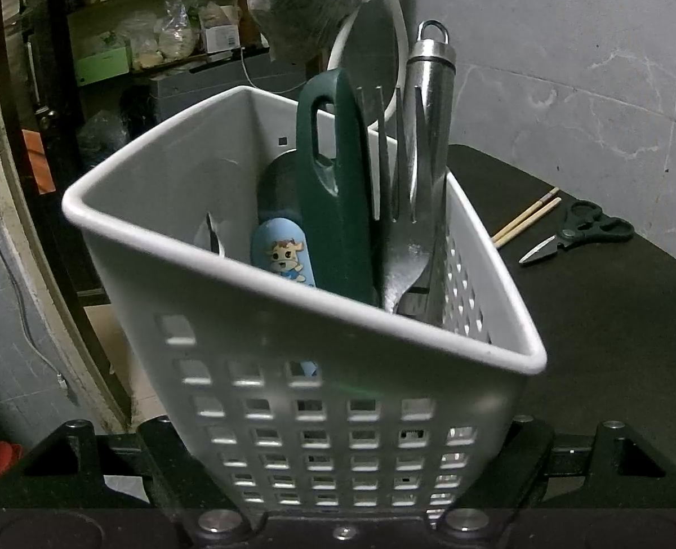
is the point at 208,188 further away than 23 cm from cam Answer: no
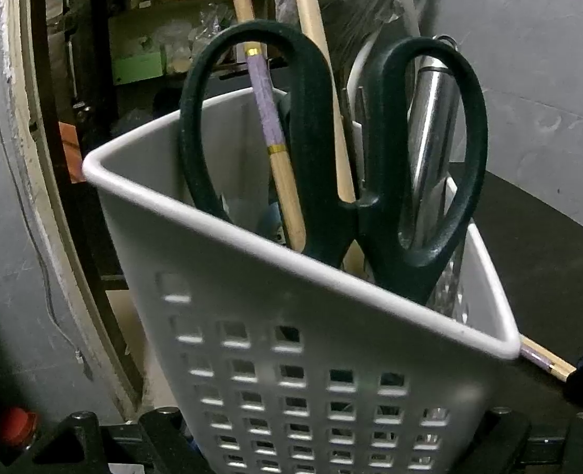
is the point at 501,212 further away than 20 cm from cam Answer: yes
